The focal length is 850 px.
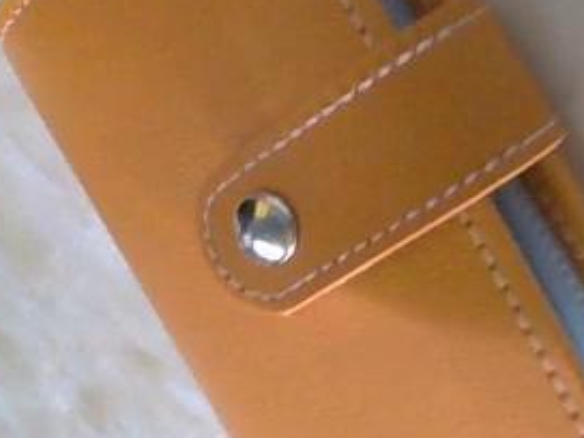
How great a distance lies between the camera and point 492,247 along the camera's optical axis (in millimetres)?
102

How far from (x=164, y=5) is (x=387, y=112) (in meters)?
0.037

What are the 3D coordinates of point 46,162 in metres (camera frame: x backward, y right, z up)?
(-0.189, -0.053, 0.013)

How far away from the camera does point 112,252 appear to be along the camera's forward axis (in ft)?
0.607

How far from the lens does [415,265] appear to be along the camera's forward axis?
4.22 inches

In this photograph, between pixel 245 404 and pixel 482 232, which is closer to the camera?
pixel 482 232

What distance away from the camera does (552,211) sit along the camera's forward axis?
10.7cm

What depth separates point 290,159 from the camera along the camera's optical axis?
0.107m

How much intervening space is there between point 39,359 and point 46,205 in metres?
0.047

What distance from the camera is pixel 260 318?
12.6 centimetres

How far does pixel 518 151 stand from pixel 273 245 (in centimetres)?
3.4

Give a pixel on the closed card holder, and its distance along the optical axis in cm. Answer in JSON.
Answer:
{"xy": [318, 164], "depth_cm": 10.5}

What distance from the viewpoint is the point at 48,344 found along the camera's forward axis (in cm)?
21.6

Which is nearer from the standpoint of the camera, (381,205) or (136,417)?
(381,205)

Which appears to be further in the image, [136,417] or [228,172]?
[136,417]

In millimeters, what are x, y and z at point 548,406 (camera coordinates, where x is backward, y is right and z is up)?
(-104, 32, -23)

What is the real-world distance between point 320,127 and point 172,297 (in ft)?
0.148

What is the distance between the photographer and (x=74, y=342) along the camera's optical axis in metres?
0.208
